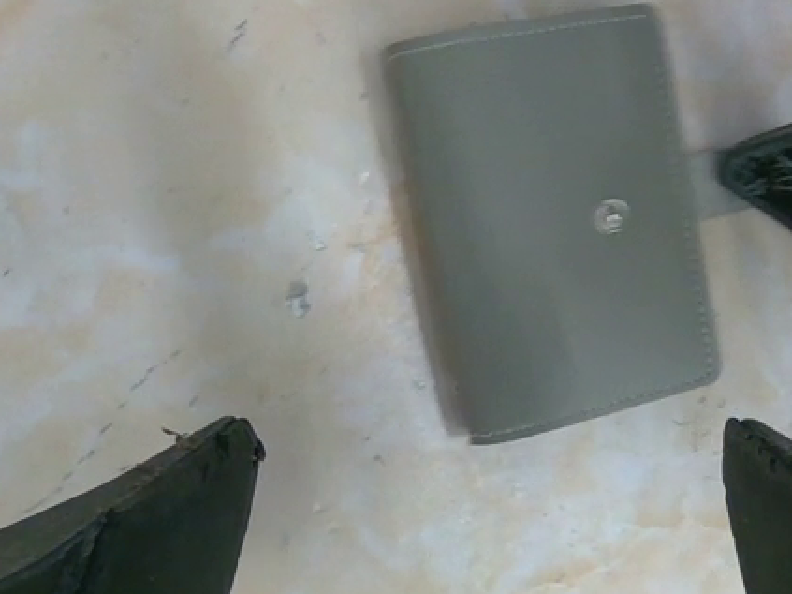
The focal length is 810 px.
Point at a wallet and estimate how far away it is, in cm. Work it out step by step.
Position in the image: (536, 109)
Edges: (518, 21), (591, 417)
Size in the image = √((591 − 518)² + (417 − 21)²) = 403 px
True size ≈ 10.4 cm
Depth = focal length × true size ÷ size in the image = 810 × 10.4 ÷ 403 = 20.9 cm
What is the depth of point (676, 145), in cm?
21.8
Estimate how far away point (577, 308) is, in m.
0.21
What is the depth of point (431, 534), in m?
0.22
